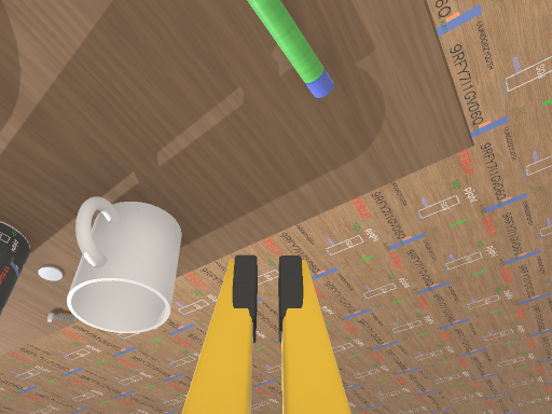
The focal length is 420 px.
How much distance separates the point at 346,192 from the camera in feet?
1.187

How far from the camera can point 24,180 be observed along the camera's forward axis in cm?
33.6

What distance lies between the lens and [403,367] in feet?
7.173

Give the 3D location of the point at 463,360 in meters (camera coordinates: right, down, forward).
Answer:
(0.961, 0.790, 2.168)

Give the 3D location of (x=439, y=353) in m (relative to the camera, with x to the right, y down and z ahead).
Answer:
(0.812, 0.726, 2.096)

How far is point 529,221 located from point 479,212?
0.201 meters

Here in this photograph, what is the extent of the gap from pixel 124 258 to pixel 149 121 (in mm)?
103

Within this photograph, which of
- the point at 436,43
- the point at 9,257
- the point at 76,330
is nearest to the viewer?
the point at 436,43

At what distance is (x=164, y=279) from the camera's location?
326 millimetres

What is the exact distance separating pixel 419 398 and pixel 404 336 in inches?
30.68

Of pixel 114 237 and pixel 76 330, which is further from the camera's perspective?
pixel 76 330

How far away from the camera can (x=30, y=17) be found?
251 millimetres

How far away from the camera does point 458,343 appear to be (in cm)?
203.6

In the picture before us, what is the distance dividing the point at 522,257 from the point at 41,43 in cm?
172.7

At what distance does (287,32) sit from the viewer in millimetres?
250

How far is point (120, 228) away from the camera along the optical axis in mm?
334

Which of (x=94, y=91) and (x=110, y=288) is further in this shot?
(x=110, y=288)
